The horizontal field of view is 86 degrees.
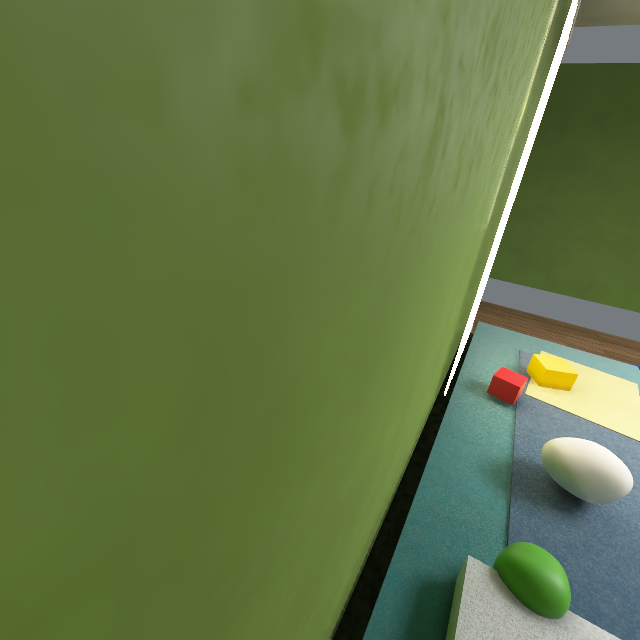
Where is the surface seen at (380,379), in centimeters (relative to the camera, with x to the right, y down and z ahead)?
(8.7, 8.6, 49.3)

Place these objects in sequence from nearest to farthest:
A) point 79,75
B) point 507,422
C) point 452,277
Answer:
1. point 79,75
2. point 452,277
3. point 507,422

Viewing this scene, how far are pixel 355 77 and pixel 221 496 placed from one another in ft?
0.816

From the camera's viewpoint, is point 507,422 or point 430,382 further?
point 507,422

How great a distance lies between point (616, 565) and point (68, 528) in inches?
64.31

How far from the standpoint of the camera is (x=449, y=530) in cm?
118.3

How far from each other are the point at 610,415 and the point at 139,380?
2431 millimetres

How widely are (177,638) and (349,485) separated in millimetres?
357

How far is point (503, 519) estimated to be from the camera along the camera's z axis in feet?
4.079

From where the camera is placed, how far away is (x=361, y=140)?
21.8 cm

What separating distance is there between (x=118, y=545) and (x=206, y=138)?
6.34 inches

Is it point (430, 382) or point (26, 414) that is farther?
point (430, 382)

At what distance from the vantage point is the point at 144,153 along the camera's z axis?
10.1cm

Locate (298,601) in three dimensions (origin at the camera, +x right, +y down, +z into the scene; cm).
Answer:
(-2.9, 38.0, 46.3)

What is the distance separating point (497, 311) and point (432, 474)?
3.632 m

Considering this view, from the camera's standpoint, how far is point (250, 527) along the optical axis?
249 mm

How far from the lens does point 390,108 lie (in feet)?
0.793

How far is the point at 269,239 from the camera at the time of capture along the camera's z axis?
16.5 cm

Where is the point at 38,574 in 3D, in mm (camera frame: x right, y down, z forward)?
(-92, 83, 112)

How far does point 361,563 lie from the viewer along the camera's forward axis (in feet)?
3.623

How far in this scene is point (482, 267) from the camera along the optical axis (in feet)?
7.534

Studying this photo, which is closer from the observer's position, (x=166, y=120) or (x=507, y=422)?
(x=166, y=120)

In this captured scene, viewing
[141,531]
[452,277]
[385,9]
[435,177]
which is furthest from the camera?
[452,277]
